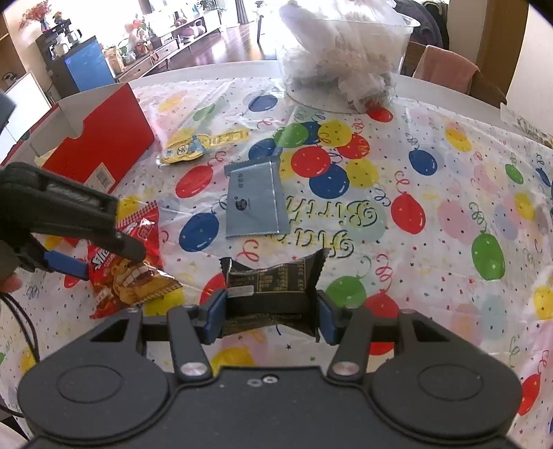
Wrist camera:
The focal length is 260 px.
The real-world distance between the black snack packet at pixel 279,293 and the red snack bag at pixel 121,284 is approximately 14.4 centimetres.
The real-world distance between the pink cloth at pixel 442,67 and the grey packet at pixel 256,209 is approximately 65.3 centimetres.
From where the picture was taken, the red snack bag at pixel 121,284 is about 18.8 centimetres away.
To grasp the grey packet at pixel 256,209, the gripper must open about 5.4 centimetres.
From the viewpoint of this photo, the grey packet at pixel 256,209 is 24.0 centimetres away.
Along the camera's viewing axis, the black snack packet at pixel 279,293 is 12.8 centimetres out.
